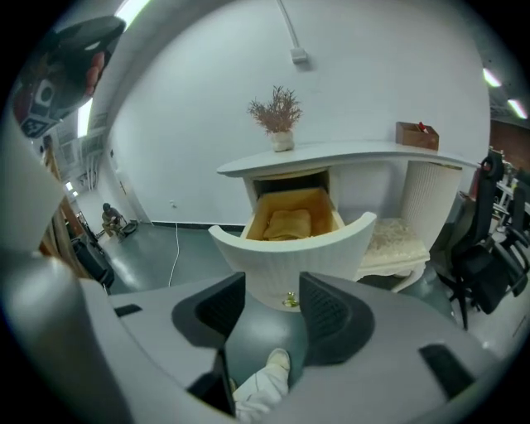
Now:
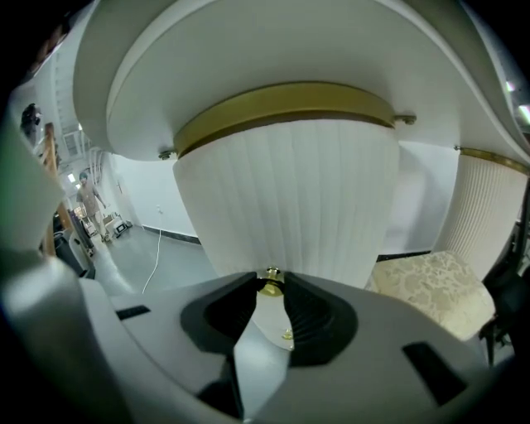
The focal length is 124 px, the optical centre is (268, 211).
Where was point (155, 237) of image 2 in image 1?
[170, 230]
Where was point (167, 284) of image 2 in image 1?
[194, 264]
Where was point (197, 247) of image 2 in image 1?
hidden
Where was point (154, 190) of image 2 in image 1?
[167, 187]
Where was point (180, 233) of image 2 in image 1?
[195, 223]
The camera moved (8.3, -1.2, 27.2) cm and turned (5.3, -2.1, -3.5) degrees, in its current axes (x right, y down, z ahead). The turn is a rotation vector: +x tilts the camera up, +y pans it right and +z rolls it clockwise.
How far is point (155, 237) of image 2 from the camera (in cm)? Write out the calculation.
Match in image 1: (170, 230)
Lens distortion: too large to triangulate
Depth: about 137.4 cm
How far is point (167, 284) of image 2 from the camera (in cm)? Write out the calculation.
Match in image 1: (194, 264)
Lens distortion: too large to triangulate
Depth: about 71.5 cm
